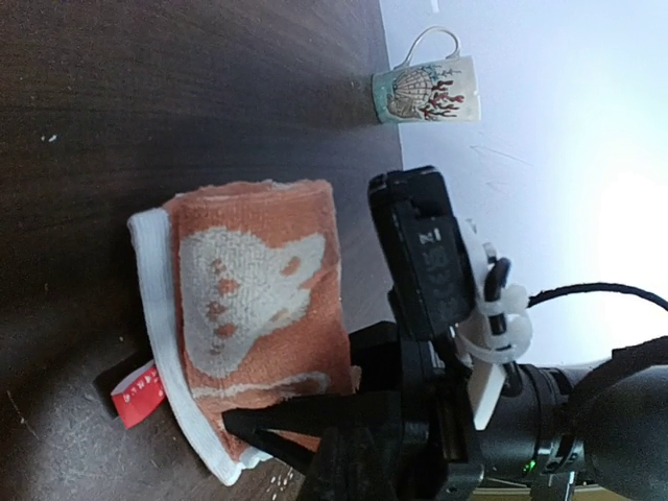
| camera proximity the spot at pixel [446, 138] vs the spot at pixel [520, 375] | the spot at pixel [520, 375] |
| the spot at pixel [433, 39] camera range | 57.7 centimeters |
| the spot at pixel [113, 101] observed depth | 9.9 centimeters |
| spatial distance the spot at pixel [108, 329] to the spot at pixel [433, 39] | 70.8 centimeters |
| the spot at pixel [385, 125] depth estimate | 49.4 centimeters |
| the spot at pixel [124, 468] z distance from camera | 9.6 centimeters |
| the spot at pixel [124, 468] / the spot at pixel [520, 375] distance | 16.8 centimeters |
